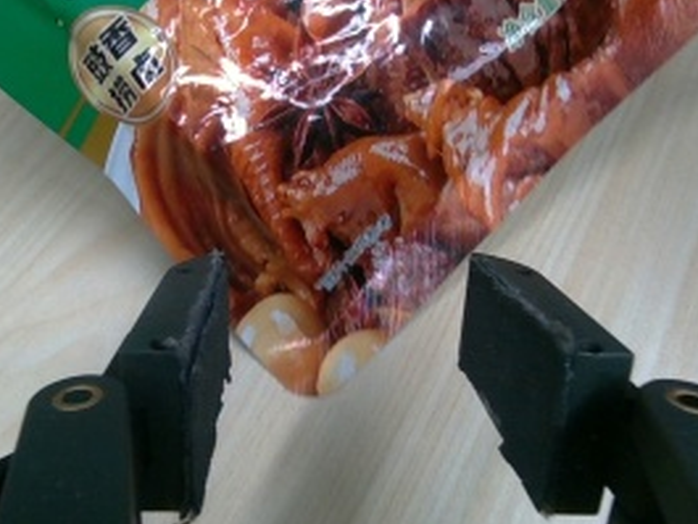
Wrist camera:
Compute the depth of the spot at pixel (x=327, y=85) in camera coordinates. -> About 14.3 centimeters from the camera.
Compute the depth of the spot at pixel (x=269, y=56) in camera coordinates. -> About 13.8 centimeters from the camera.
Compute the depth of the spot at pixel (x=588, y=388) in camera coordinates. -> About 7.4 centimeters from the camera.
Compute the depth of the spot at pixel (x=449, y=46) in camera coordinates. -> About 15.1 centimeters from the camera.
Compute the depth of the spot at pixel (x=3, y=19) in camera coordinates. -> About 12.3 centimeters from the camera.
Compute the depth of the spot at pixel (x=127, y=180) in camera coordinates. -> About 13.9 centimeters from the camera.
